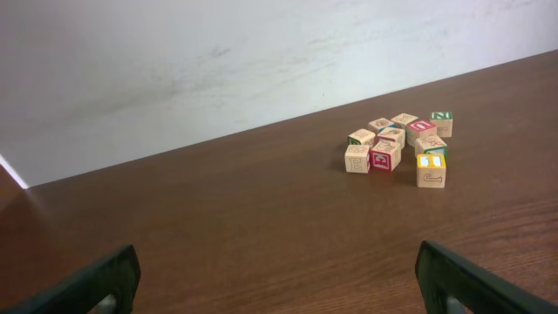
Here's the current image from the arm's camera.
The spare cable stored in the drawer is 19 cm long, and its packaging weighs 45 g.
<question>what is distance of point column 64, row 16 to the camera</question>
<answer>19.4 inches</answer>
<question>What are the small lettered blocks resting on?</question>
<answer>The small lettered blocks are resting on a dark brown surface.</answer>
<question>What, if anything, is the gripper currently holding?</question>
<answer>Nothing at all</answer>
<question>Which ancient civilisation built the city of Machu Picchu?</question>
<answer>The Inca civilisation built Machu Picchu.</answer>
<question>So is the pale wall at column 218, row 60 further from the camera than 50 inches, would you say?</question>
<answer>nope</answer>
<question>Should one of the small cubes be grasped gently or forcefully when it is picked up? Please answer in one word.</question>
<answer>Gently</answer>
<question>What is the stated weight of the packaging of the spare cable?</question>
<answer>45 g</answer>
